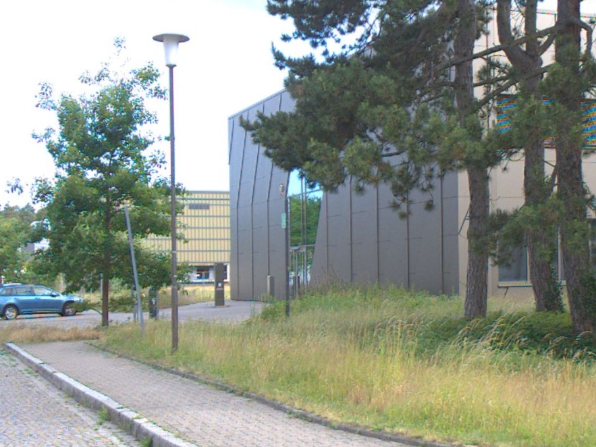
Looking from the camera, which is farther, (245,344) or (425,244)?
(425,244)

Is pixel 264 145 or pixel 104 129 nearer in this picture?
pixel 264 145

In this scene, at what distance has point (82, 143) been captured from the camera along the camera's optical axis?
29.6 m

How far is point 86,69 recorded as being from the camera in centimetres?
3134

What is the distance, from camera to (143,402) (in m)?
13.4

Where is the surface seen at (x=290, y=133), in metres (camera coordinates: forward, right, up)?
(22.60, -0.16, 1.76)

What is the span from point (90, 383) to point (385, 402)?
6439 millimetres

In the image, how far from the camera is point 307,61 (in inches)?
878

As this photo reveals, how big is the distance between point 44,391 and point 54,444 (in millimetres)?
6027

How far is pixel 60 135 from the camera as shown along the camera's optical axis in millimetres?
30751

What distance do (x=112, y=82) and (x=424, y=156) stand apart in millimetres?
14663

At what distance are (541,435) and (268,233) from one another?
46548 millimetres

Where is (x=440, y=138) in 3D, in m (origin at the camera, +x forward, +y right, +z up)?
(18.48, 2.41, 1.37)

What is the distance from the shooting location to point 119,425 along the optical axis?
42.0ft

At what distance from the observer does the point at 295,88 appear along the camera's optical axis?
20550mm

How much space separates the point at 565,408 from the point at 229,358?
328 inches

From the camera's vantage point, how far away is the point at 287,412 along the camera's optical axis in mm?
11964

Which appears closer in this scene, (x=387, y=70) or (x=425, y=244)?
(x=387, y=70)

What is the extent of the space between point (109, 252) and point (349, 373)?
18341 millimetres

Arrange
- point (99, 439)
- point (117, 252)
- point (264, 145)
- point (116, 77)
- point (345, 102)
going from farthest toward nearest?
point (116, 77) > point (117, 252) > point (264, 145) > point (345, 102) > point (99, 439)

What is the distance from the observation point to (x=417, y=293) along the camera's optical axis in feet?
118

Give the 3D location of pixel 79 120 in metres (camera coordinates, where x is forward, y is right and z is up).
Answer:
(30.30, -5.97, 2.67)

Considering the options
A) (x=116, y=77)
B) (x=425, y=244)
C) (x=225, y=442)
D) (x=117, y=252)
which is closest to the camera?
(x=225, y=442)
